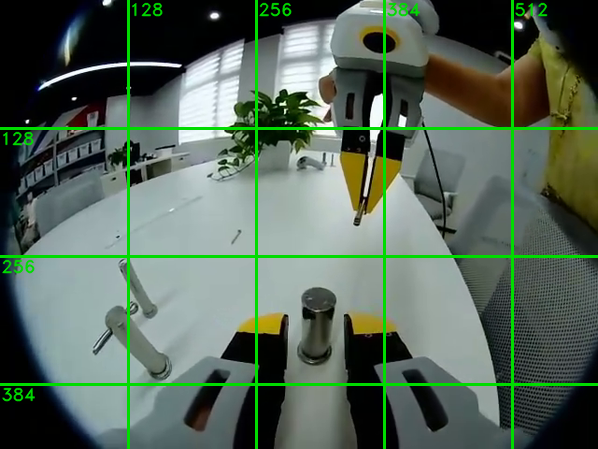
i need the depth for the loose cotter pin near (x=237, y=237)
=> Approx. 287 mm
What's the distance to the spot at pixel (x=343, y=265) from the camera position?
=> Approx. 241 mm
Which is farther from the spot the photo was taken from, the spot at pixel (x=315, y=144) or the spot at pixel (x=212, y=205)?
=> The spot at pixel (x=315, y=144)
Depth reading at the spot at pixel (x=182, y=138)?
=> Approx. 3071 mm
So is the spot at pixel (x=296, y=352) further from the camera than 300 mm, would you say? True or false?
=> False
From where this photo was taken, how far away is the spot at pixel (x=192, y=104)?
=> Approx. 2701 mm
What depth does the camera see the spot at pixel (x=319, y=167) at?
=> Approx. 871 mm
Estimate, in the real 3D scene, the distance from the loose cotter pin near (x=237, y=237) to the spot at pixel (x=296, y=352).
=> Approx. 204 mm
